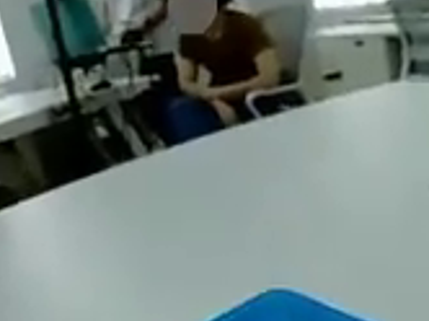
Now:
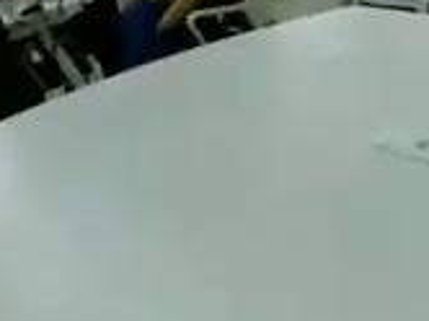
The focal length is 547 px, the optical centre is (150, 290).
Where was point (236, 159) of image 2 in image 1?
[313, 195]
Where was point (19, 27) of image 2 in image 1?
[89, 101]
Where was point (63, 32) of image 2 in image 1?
[132, 107]
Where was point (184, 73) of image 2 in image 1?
[248, 136]
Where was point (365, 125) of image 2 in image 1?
[418, 169]
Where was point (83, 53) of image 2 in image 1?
[148, 128]
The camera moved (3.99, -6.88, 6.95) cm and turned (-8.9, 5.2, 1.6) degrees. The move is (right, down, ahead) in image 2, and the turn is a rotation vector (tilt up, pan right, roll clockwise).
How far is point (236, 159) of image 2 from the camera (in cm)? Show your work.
Same point in image 1: (313, 195)
Lens distortion: too large to triangulate
Estimated depth ≈ 43.8 cm
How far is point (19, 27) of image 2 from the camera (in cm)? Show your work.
Same point in image 1: (89, 101)
Lens distortion: too large to triangulate
Estimated depth ≈ 186.6 cm
